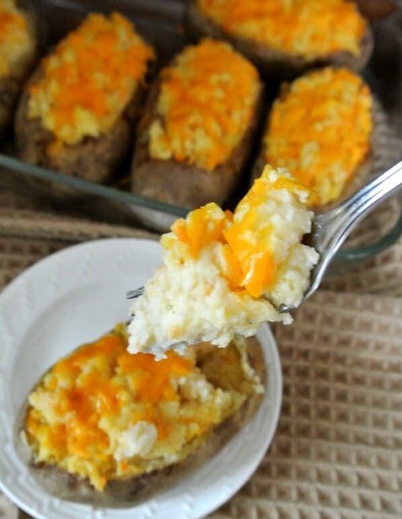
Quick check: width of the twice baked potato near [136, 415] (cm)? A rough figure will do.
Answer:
7
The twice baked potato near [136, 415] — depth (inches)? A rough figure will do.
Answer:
16
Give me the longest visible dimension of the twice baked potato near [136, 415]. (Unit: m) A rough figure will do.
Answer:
0.11
